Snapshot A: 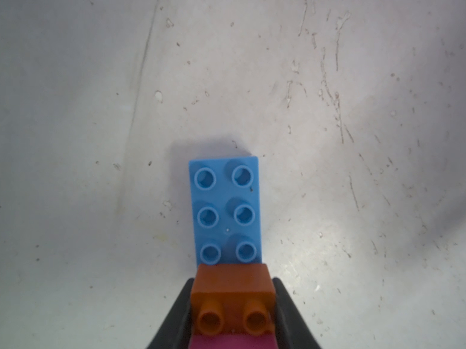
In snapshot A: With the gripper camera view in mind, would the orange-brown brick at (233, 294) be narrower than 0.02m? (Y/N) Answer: N
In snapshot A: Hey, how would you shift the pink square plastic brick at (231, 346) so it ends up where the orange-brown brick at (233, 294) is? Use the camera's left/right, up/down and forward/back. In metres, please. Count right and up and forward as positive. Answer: (0.001, 0.016, 0.003)
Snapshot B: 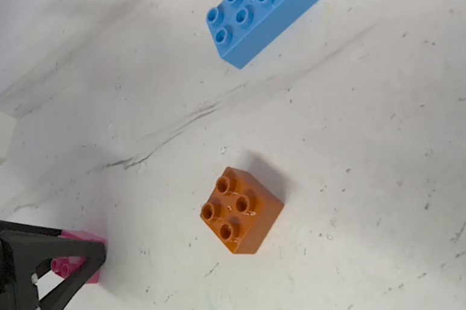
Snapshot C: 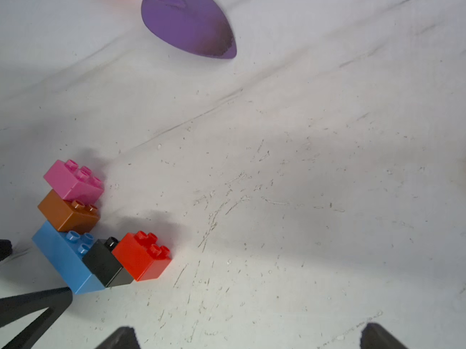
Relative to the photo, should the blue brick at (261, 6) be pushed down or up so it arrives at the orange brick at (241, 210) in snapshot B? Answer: down
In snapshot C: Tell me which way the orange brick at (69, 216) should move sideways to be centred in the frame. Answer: right
